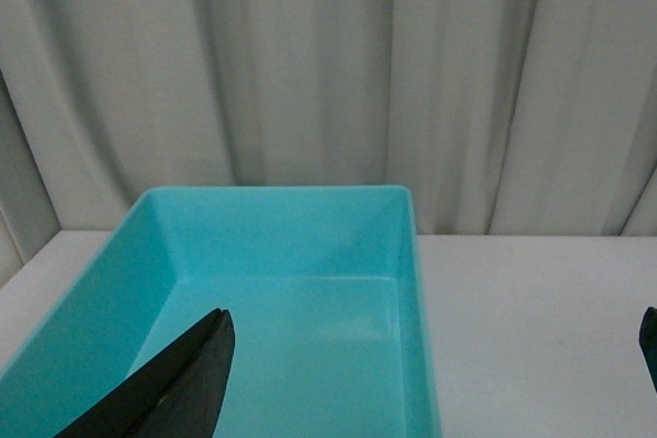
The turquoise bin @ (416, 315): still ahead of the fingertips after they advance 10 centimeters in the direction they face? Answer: yep
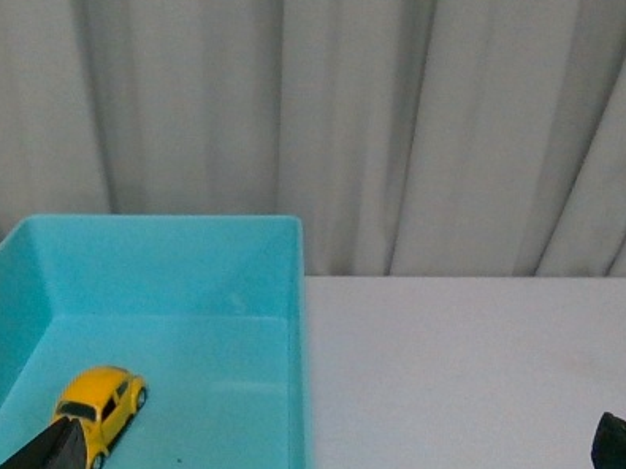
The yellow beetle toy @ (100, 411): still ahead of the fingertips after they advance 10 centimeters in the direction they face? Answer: yep
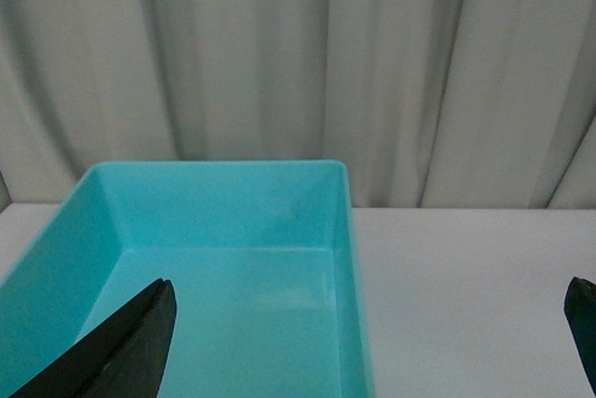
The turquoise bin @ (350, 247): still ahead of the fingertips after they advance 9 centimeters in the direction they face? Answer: yep
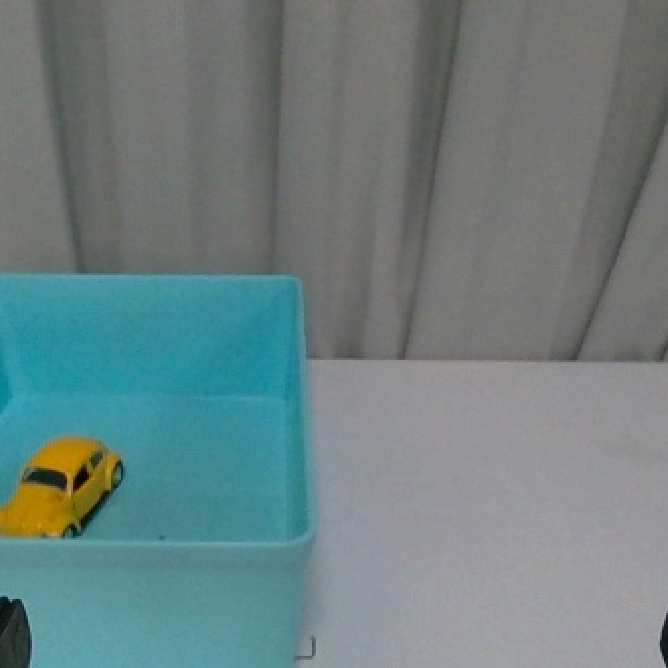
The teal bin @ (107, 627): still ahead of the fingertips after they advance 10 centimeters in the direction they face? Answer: yep
